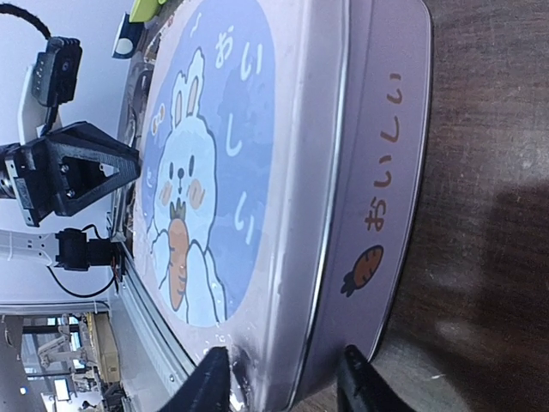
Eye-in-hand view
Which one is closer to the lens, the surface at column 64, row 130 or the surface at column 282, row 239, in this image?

the surface at column 282, row 239

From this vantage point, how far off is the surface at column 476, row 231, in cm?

approximately 8.3cm

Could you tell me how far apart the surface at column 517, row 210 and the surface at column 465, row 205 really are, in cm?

approximately 1.9cm

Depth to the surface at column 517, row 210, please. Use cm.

approximately 7.2cm

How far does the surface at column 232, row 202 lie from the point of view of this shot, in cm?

approximately 9.4cm

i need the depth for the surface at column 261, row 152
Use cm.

approximately 8.2cm

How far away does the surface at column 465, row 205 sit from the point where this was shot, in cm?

approximately 8.7cm

